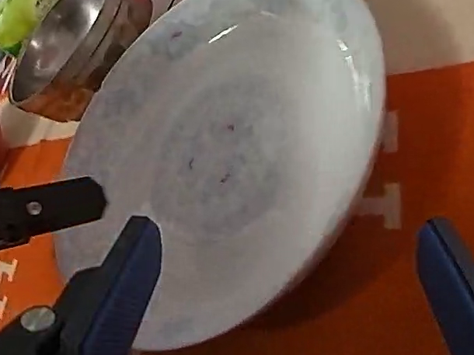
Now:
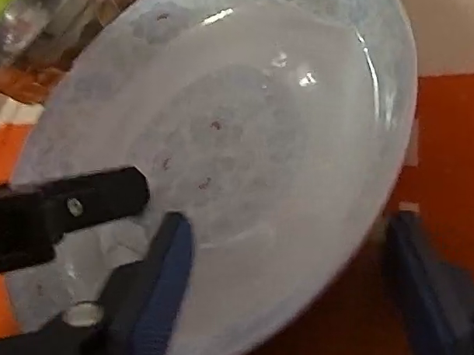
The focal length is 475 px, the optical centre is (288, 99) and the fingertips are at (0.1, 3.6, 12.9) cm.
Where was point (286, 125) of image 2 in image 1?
[288, 123]
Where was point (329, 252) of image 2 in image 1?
[322, 228]
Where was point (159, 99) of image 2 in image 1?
[181, 108]
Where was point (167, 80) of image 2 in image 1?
[186, 91]
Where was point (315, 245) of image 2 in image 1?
[312, 223]
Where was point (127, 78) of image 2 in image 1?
[151, 91]
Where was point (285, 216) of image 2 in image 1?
[290, 200]
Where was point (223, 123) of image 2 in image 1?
[237, 125]
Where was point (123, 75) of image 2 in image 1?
[146, 90]
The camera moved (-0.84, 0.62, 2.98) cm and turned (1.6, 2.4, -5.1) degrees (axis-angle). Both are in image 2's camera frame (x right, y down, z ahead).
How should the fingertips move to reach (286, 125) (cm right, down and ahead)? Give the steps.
Same point in image 1: (288, 123)
Lens distortion: small
With the camera's turn undone = (288, 123) rotated by (-1.6, -2.4, 5.1) degrees = (265, 135)
Parallax in x = 265 - 286 = -21 px
Pixels from centre = 265 - 288 = -23 px
Depth = (focal length * move right - pixels from centre * move ahead) / parallax = (475 * (-0.84) - (-23) * 2.98) / (-21) = (-399 - (-68.54)) / (-21) = -330.46 / (-21) = 15.7 cm
Right of the camera = (x - centre x) * depth / focal length = (286 - 288) * 15.7 / 475 = -0.1 cm
Down from the camera = (y - centre y) * depth / focal length = (125 - 99) * 15.7 / 475 = 0.9 cm
From the fingertips = (right, down, depth) - fingertips = (-0.1, 0.9, 15.7) - (0.1, 3.6, 12.9) = (-0.2, -2.7, 2.8) cm
Between the fingers? no
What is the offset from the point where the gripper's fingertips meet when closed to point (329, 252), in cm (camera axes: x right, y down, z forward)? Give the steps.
Same point in image 1: (322, 228)
Lens distortion: small
With the camera's turn undone = (322, 228) rotated by (-1.6, -2.4, 5.1) degrees = (290, 244)
Parallax in x = 290 - 329 = -39 px
Pixels from centre = 290 - 288 = 2 px
Depth = (focal length * move right - pixels from centre * move ahead) / parallax = (475 * (-0.84) - 2 * 2.98) / (-39) = (-399 - 5.96) / (-39) = -404.96 / (-39) = 10.4 cm
Right of the camera ≈ 0.9 cm
Down from the camera ≈ 3.5 cm
From the fingertips = (right, down, depth) - fingertips = (0.9, 3.5, 10.4) - (0.1, 3.6, 12.9) = (0.8, -0.1, -2.5) cm
Between the fingers? yes
